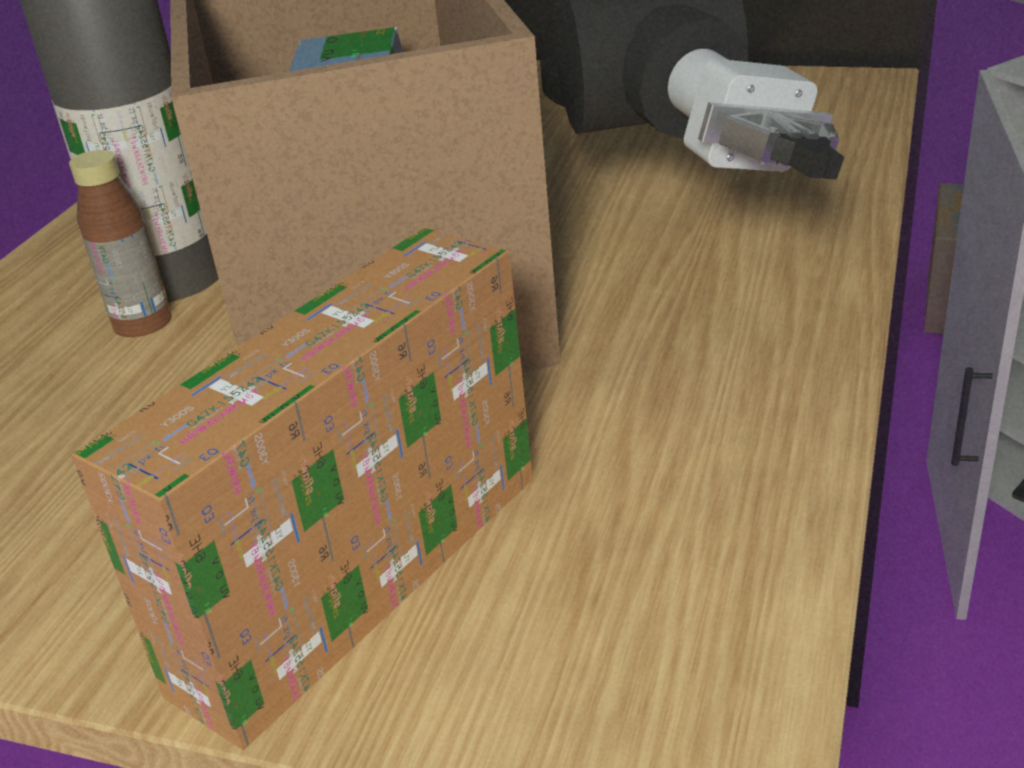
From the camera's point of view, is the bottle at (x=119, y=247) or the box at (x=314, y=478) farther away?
The bottle
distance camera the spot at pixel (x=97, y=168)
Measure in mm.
Roughly 801 millimetres
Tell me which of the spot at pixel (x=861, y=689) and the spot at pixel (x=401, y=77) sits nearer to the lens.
The spot at pixel (x=401, y=77)
